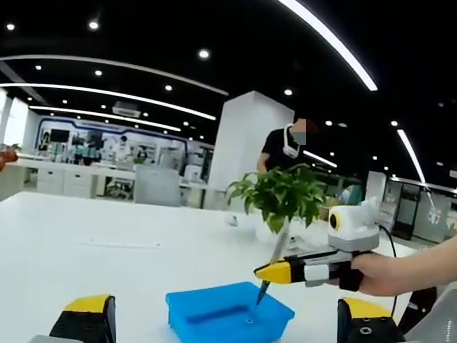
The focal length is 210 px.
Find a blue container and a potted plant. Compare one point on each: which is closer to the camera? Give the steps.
Blue container: pixel (218, 324), depth ≈ 29.9 cm
Potted plant: pixel (284, 194), depth ≈ 71.1 cm
Compare the depths: 29.9 < 71.1
Closer to the camera: blue container
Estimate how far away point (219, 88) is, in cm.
368.6
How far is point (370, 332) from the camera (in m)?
0.06
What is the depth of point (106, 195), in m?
4.00
